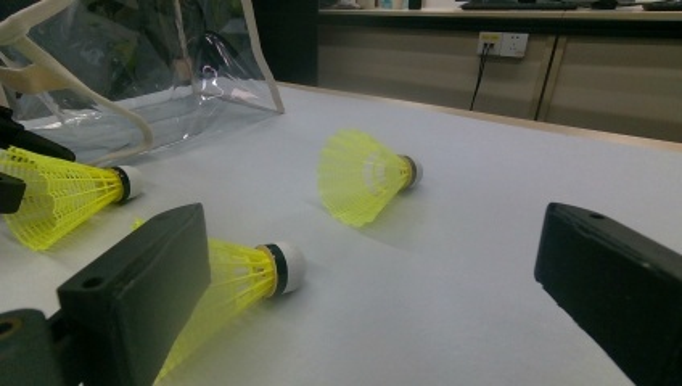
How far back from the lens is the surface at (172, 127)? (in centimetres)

39.3 centimetres.

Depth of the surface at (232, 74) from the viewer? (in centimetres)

40.7 centimetres.

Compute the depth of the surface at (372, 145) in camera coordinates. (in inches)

9.5 inches.

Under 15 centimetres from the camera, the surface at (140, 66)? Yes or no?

No.

